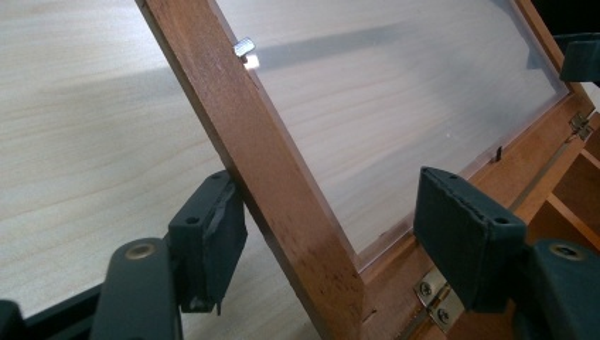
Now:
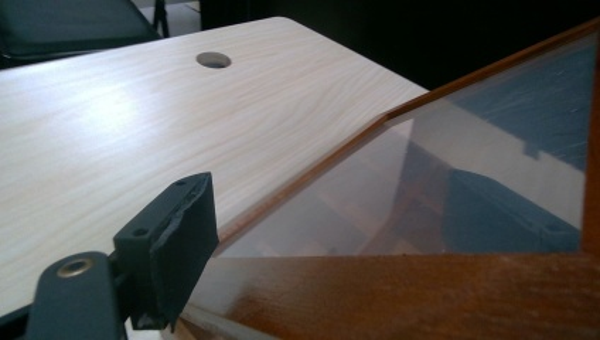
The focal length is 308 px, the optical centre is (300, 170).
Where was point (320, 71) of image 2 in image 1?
[466, 23]
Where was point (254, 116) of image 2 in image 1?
[398, 60]
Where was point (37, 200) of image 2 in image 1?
[135, 103]
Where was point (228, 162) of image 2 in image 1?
[374, 113]
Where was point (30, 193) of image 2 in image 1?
[126, 91]
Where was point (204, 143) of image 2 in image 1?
[343, 79]
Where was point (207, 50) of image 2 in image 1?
out of view
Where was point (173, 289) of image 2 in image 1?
on the gripper
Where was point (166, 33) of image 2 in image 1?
out of view
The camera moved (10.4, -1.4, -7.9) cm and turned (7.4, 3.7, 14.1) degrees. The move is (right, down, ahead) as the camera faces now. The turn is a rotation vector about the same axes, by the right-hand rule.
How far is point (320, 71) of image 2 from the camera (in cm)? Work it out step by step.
Match in image 1: (466, 23)
Lens distortion: small
Without the rotation = (466, 23) rotated by (-7.4, -3.7, -14.1) degrees = (401, 42)
Parallax in x = 401 - 320 = 81 px
Pixels from centre = 401 - 300 = 101 px
Depth = (focal length · move right - pixels from centre · move ahead) / parallax = (308 · 10.4 - 101 · (-7.9)) / 81 = (3203.2 - (-797.9)) / 81 = 4001.1 / 81 = 49.4 cm
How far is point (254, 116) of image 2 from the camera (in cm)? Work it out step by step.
Match in image 1: (398, 60)
Lens distortion: small
Without the rotation = (398, 60) rotated by (-7.4, -3.7, -14.1) degrees = (350, 87)
Parallax in x = 350 - 254 = 96 px
Pixels from centre = 350 - 300 = 50 px
Depth = (focal length · move right - pixels from centre · move ahead) / parallax = (308 · 10.4 - 50 · (-7.9)) / 96 = (3203.2 - (-395)) / 96 = 3598.2 / 96 = 37.5 cm
